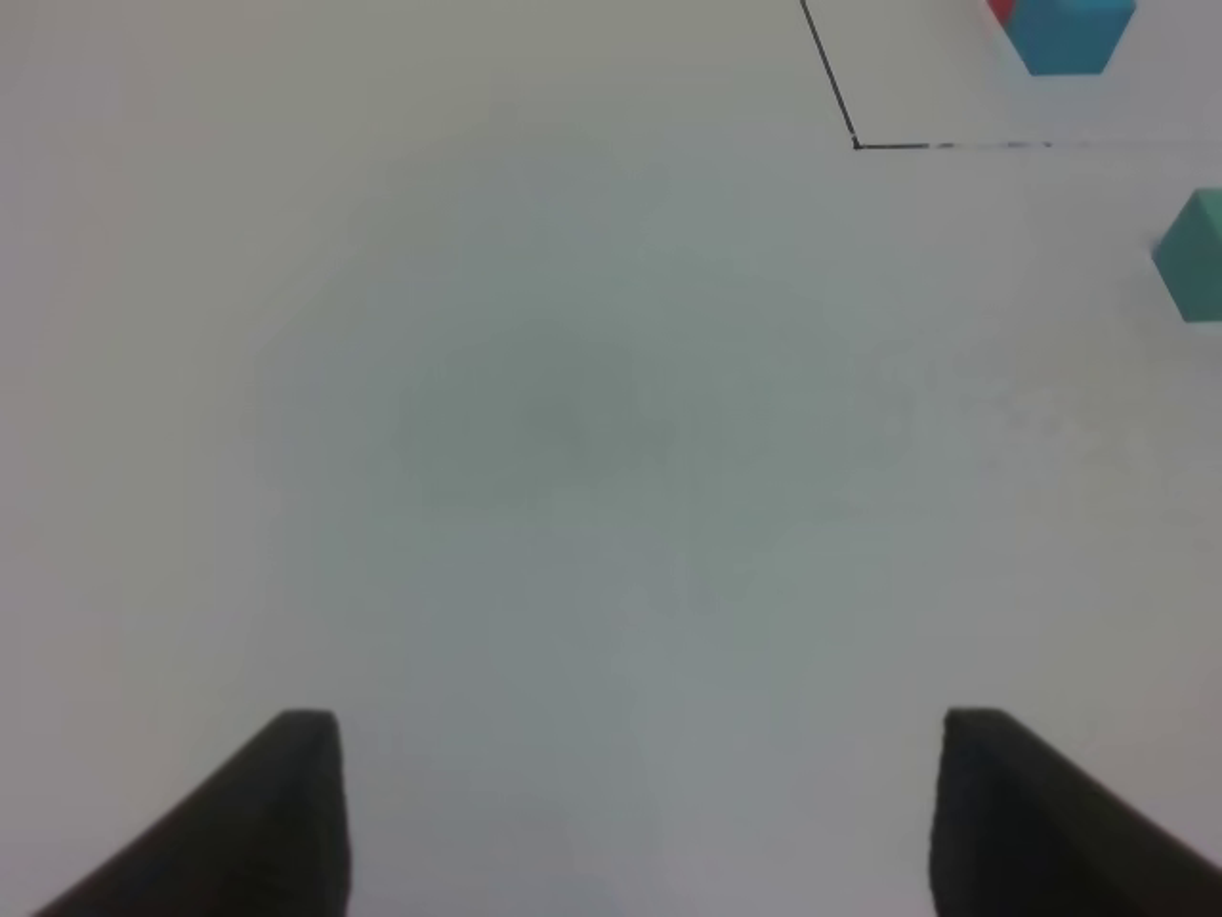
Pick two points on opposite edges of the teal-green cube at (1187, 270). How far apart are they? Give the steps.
Real size: about 5.0 cm
Edges: (1187, 201), (1187, 321)
Apparent size = 321 - 201 = 120 px
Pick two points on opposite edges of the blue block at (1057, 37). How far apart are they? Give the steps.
Real size: about 5.1 cm
Edges: (1011, 37), (1119, 37)
Apparent size = 1119 - 1011 = 108 px
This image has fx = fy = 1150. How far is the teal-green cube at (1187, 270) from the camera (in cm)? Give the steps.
Depth = focal length * real size / apparent size = 1150 * 5.0 / 120 = 47.9 cm
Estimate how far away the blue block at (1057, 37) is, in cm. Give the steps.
Depth = focal length * real size / apparent size = 1150 * 5.1 / 108 = 54.3 cm
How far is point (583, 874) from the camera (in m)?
0.339
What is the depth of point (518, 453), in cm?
42.3
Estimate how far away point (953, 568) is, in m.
0.413
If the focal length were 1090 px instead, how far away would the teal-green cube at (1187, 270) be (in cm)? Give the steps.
Depth = focal length * real size / apparent size = 1090 * 5.0 / 120 = 45.4 cm
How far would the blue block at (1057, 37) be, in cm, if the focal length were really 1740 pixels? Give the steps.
Depth = focal length * real size / apparent size = 1740 * 5.1 / 108 = 82.2 cm
